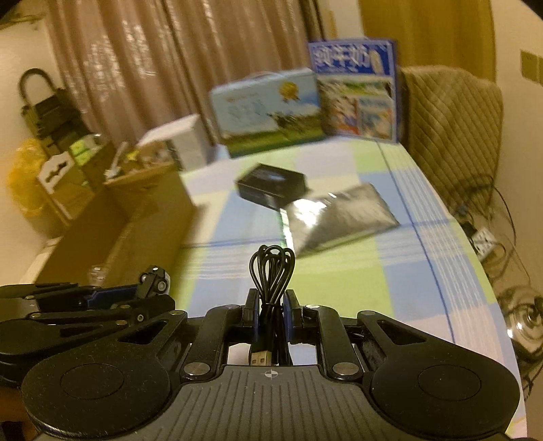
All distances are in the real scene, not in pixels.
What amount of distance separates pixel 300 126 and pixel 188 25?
3.973 ft

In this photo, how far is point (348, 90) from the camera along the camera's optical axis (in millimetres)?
565

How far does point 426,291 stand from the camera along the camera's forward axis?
0.30m

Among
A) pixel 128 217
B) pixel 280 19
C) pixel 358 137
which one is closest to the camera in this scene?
pixel 128 217

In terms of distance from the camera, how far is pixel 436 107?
573 mm

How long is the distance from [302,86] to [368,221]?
404mm

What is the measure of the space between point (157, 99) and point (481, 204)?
190.8 cm

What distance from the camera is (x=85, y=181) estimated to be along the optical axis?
3.381 feet

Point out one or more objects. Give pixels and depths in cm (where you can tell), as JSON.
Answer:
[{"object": "toy car", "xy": [150, 279], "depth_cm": 18.9}, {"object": "coiled black cable", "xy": [271, 268]}]

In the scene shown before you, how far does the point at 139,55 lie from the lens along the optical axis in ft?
3.91

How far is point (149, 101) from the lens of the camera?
1423mm

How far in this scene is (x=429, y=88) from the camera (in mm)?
544

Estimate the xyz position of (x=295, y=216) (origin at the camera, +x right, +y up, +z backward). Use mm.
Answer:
(40, 29, -407)

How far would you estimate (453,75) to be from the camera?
1.646 feet

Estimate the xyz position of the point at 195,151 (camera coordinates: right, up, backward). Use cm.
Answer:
(-21.1, 23.9, -67.4)

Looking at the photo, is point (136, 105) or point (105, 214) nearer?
point (105, 214)

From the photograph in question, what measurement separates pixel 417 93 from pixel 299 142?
15.45 inches

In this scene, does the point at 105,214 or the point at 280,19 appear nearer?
the point at 105,214
